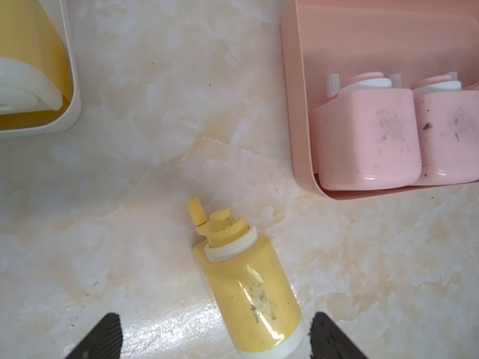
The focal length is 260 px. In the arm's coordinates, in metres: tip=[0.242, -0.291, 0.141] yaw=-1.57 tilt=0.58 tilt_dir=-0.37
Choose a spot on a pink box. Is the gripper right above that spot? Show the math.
Pink box: at (374, 13)
Going straight down, the gripper lands at: (181, 255)
Error right in the picture ≈ 0.195 m
Error up in the picture ≈ 0.223 m
Picture right, in the arm's axes = (cos(yaw), sin(yaw)) = (cos(-1.57), sin(-1.57)) = (0.001, -1.000)
Picture up, in the arm's axes = (-sin(yaw), cos(yaw)) = (1.000, 0.001)
Move = error right × picture right + error up × picture up = 0.195 × (0.001, -1.000) + 0.223 × (1.000, 0.001) = (0.223, -0.195) m
Goal = tip + move = (0.242, -0.291) + (0.223, -0.195) = (0.465, -0.486) m
Distance to move = √(0.223² + (-0.195)²) = 0.296 m
Lined up (within 0.02 m)? 0.296 ≥ 0.02, so no
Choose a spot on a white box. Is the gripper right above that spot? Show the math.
White box: at (70, 73)
Going straight down, the gripper lands at: (181, 255)
Error right in the picture ≈ -0.080 m
Error up in the picture ≈ 0.125 m
Picture right, in the arm's axes = (cos(yaw), sin(yaw)) = (cos(-1.57), sin(-1.57)) = (0.001, -1.000)
Picture up, in the arm's axes = (-sin(yaw), cos(yaw)) = (1.000, 0.001)
Move = error right × picture right + error up × picture up = -0.080 × (0.001, -1.000) + 0.125 × (1.000, 0.001) = (0.125, 0.080) m
Goal = tip + move = (0.242, -0.291) + (0.125, 0.080) = (0.367, -0.211) m
Distance to move = √(0.125² + 0.080²) = 0.148 m
Lined up (within 0.02 m)? 0.148 ≥ 0.02, so no
